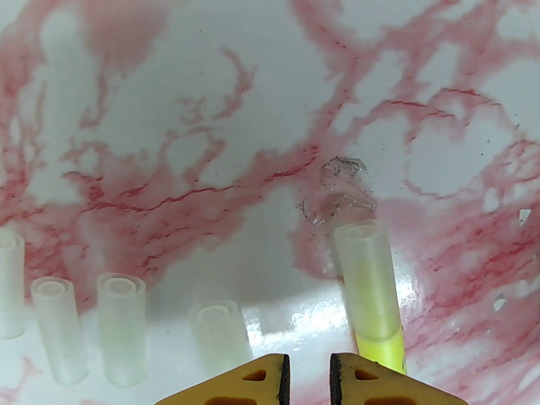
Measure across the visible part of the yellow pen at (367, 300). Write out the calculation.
True size: about 1.6 cm
Edges: (345, 304), (397, 295)
Size in the image = sqrt((397 - 345)^2 + (304 - 295)^2) = 53 px
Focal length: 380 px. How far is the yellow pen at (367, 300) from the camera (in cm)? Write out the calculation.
Depth = focal length * true size / size in the image = 380 * 1.6 / 53 = 11.5 cm
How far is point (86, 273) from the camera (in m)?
0.101
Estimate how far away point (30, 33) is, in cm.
8.4
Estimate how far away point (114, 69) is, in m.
0.092
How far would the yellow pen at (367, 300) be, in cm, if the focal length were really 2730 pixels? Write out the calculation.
Depth = focal length * true size / size in the image = 2730 * 1.6 / 53 = 82.4 cm
